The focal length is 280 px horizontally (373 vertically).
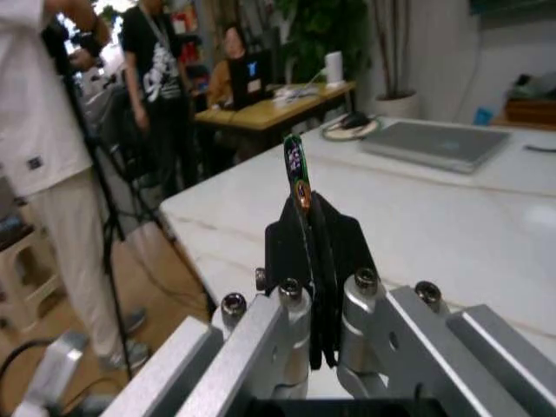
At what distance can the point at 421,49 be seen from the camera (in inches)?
92.93

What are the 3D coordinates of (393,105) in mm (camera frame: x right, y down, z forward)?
(958, -631, 2259)

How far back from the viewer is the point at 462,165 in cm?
57.7

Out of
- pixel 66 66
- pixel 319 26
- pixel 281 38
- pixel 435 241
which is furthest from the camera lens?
pixel 281 38

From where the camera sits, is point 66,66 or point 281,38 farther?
point 281,38

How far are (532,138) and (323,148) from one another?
0.504 metres

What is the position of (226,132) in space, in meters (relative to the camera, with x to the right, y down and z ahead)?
(-0.324, -0.391, 1.899)

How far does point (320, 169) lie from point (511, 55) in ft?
6.487

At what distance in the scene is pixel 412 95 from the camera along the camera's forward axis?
225.7 cm

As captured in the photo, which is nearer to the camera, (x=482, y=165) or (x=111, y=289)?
(x=482, y=165)

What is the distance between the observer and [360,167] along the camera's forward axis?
723 millimetres

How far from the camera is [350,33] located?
2650 mm

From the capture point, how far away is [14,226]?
2.220 metres

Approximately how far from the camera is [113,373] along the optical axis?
4.778 feet

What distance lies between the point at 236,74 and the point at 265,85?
0.796 ft

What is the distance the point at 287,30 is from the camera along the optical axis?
3.078m

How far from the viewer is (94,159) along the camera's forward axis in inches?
49.94

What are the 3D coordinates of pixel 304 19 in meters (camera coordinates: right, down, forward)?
(0.281, -1.330, 2.614)

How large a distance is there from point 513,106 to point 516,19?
472 mm

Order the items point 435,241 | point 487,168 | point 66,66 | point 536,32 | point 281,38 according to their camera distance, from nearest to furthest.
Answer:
point 435,241 < point 487,168 < point 66,66 < point 536,32 < point 281,38

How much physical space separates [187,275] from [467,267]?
74.08 inches

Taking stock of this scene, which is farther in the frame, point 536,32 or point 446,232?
point 536,32

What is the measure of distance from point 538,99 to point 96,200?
2.412 meters
